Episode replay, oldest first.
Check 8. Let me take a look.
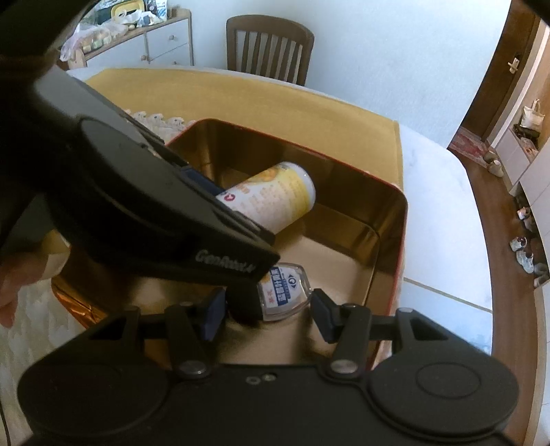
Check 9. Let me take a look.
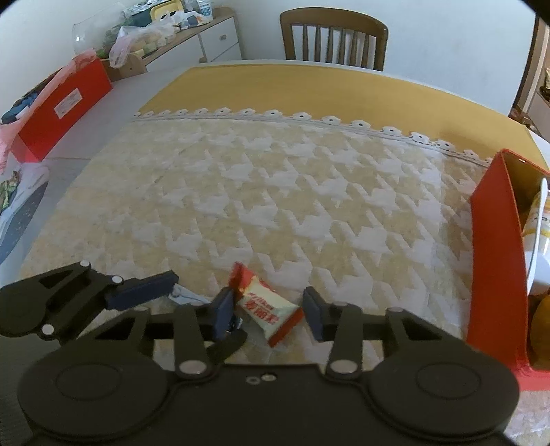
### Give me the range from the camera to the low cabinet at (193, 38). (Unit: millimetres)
Roughly 628 mm.

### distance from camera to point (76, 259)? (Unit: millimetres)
The camera is 214 mm from point (76, 259).

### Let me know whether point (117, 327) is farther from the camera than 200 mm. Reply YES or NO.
NO

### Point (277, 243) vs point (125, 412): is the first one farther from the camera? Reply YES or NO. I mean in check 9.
YES

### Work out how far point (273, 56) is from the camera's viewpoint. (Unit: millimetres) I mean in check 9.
I'd estimate 948 mm.

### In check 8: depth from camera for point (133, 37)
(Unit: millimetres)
It's roughly 618 mm from the lens.

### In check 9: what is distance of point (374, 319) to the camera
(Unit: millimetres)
The camera is 86 mm from point (374, 319).

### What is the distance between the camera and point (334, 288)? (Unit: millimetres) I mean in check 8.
Maybe 191 mm.

